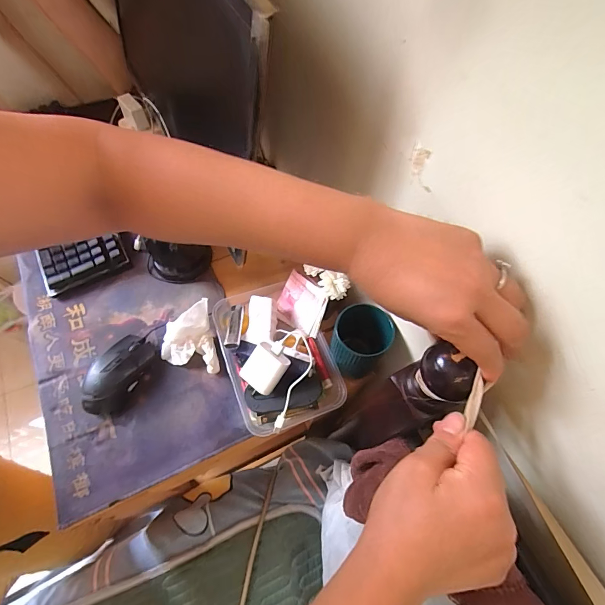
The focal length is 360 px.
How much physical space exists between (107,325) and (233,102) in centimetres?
48.8

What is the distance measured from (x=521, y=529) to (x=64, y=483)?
52.8 cm

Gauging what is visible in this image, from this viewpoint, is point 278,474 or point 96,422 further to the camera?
point 278,474

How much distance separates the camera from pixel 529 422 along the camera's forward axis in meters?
0.30

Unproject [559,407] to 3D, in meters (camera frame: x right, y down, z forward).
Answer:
(0.195, 0.079, 0.268)

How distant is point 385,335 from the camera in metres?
0.46

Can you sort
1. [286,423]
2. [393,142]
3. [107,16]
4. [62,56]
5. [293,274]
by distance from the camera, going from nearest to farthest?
[393,142]
[286,423]
[293,274]
[107,16]
[62,56]

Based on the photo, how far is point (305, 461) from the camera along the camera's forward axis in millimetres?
631

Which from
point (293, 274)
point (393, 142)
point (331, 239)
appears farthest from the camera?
point (293, 274)

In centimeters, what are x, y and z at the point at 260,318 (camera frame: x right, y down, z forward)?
(-6.0, 2.3, 50.9)

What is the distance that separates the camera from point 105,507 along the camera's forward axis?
44.2 centimetres

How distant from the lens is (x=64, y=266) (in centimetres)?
55.4

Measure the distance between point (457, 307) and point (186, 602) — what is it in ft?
2.03

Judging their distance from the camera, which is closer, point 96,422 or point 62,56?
point 96,422

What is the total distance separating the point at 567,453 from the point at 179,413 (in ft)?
1.45

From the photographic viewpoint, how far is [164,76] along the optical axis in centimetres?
68.4

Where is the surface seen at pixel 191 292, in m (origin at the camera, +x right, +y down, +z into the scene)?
(-0.182, -0.016, 0.581)

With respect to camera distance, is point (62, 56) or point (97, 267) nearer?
point (97, 267)

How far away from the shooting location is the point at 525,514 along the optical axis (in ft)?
1.12

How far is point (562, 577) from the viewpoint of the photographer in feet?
1.02

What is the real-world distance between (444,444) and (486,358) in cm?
6.8

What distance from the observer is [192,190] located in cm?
25.7

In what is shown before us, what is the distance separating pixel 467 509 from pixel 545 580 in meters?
0.21
